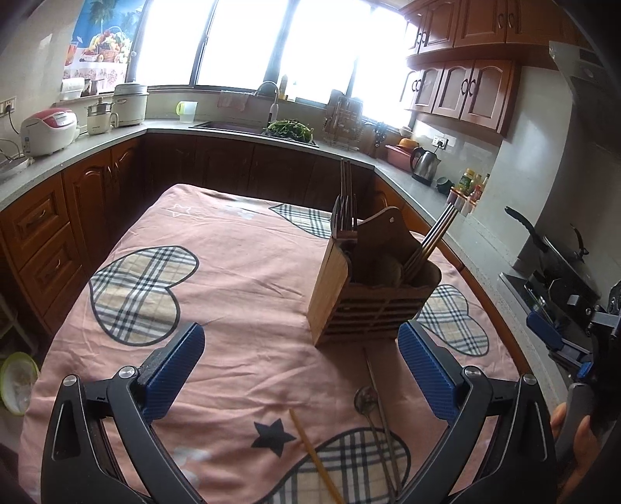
Compare the depth of the metal spoon seen at (369, 399) and the yellow chopstick seen at (316, 458); which is closer to the camera? Answer: The yellow chopstick.
Compare the depth of the thin metal utensil seen at (384, 422) and the pink tablecloth seen at (233, 271); which is closer to the camera? Answer: The thin metal utensil.
Compare the depth of the wooden utensil holder seen at (368, 290) and the spot at pixel (333, 81); which is closer to the camera? Answer: The wooden utensil holder seen at (368, 290).
Compare the depth of the spot at pixel (325, 96) and the spot at pixel (285, 136); which is closer to the camera? Answer: The spot at pixel (285, 136).
